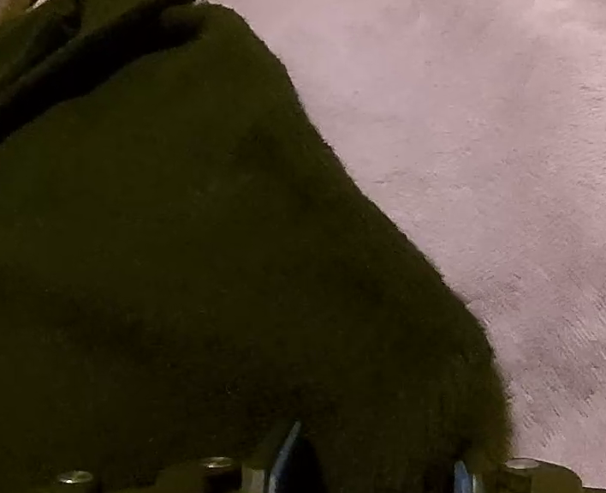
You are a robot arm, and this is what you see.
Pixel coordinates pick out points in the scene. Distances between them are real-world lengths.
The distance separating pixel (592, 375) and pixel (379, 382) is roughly 51 millimeters.
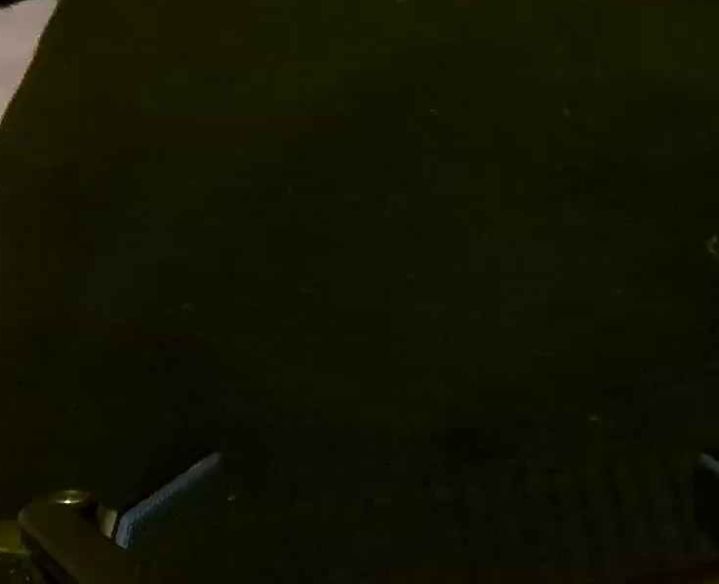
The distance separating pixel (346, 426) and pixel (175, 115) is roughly 144 millimeters.
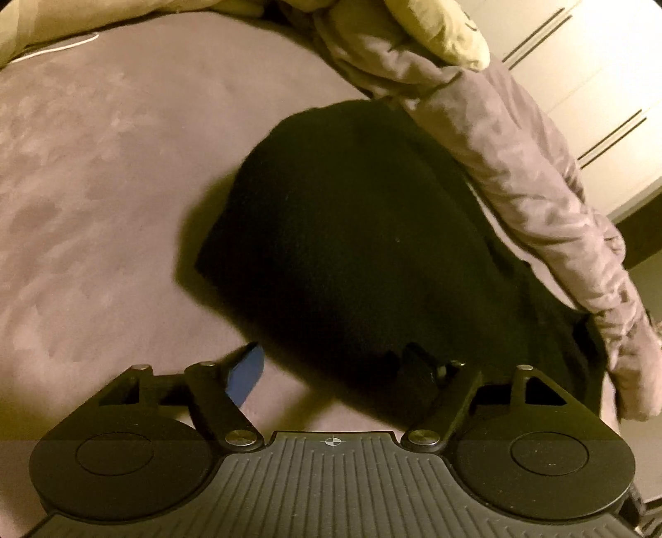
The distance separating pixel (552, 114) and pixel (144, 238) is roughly 2218 millimeters.
